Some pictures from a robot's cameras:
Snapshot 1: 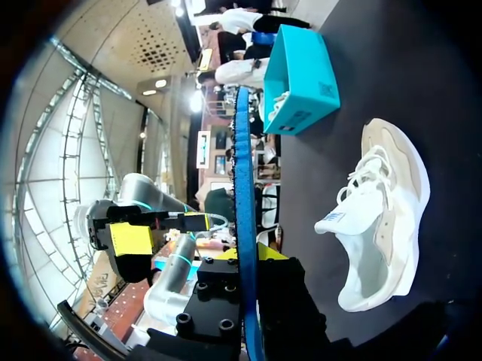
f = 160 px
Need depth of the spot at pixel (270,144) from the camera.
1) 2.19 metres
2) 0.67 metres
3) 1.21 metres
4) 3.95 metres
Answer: 1
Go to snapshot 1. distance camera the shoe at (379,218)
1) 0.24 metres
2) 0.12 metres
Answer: 2
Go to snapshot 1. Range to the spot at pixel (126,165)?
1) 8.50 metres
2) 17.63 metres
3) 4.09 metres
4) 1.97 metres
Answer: 3
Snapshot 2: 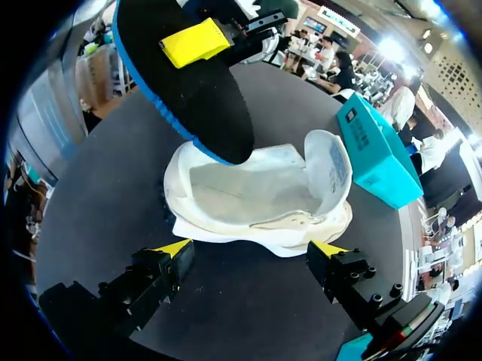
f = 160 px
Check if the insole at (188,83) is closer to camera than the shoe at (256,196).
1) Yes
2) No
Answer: 1
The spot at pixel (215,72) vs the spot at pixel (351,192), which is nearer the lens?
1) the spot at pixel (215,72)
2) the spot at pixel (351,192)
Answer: 1
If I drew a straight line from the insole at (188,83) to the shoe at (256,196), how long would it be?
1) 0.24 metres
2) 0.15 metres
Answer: 2
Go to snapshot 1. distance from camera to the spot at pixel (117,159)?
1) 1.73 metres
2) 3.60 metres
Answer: 2
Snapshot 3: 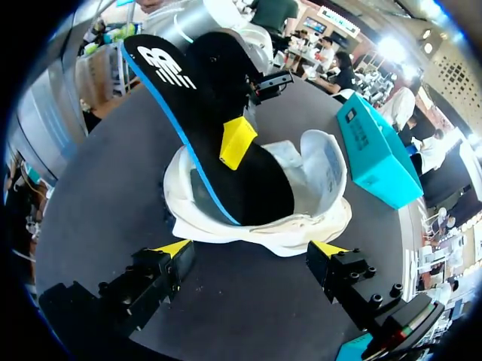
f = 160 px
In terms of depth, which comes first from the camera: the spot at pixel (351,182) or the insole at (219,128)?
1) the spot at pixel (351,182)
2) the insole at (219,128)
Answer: 2
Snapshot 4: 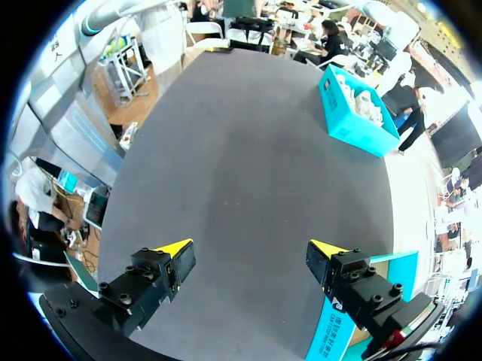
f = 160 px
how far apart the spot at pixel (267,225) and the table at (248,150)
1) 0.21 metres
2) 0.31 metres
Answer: 1
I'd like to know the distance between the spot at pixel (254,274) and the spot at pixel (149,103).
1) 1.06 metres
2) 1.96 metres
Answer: 2
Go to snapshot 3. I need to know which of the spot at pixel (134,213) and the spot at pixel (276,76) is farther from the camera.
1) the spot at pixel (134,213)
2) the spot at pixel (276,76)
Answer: 1
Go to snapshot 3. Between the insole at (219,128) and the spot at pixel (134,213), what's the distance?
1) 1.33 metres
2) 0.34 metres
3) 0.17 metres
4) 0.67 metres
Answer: 3
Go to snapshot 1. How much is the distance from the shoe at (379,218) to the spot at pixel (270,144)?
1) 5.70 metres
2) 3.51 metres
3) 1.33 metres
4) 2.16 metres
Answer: 4
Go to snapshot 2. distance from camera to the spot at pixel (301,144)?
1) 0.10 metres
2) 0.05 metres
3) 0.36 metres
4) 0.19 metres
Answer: 3
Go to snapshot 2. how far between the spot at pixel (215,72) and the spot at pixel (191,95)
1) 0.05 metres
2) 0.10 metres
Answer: 1
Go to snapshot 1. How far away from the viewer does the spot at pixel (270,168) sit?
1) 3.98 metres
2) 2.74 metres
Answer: 2
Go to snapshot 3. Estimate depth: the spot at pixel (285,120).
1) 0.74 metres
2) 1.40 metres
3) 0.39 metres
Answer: 3
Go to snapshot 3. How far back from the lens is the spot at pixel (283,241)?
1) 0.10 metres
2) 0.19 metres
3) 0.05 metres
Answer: 2
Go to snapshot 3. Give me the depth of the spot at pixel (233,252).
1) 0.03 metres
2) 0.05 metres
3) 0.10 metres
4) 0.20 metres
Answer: 4
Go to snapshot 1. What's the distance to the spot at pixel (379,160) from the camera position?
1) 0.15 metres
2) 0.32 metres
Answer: 1
